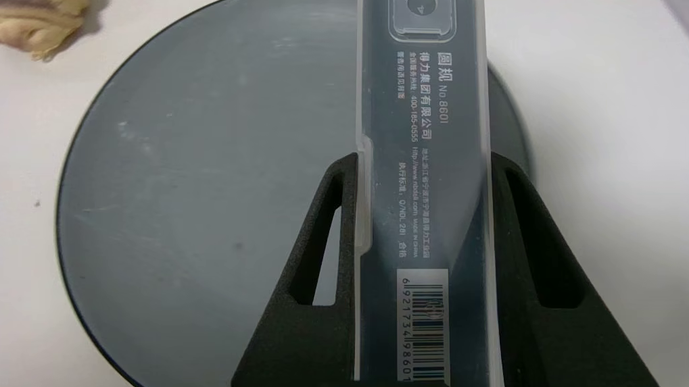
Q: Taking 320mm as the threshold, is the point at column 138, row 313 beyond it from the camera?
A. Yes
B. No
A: B. No
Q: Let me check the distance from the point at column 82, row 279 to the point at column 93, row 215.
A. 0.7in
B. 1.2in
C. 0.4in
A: B. 1.2in
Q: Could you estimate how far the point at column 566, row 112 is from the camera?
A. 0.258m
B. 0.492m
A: A. 0.258m
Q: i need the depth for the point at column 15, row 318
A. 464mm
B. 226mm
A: B. 226mm
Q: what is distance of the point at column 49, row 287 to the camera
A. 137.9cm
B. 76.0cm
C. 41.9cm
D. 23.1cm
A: D. 23.1cm
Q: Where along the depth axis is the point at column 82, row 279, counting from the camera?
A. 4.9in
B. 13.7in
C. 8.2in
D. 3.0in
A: C. 8.2in
